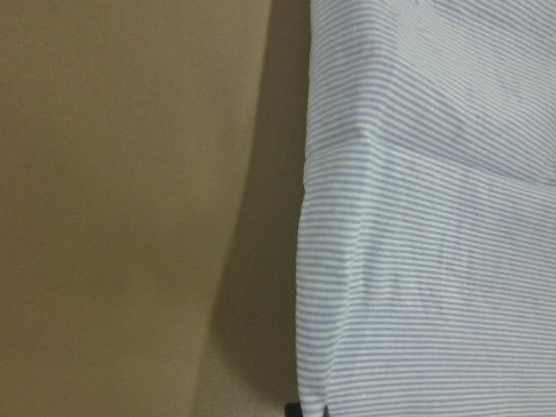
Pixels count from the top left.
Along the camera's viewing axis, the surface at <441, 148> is 19.3 centimeters out.
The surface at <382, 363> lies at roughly 18.4 centimeters from the camera.
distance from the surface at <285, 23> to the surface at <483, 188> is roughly 12.8 centimeters
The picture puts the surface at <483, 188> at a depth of 20.8 centimeters.
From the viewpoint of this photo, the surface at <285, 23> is 17.9 centimeters away.
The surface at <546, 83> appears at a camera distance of 21.6 centimeters.
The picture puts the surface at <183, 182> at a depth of 17.2 centimeters.
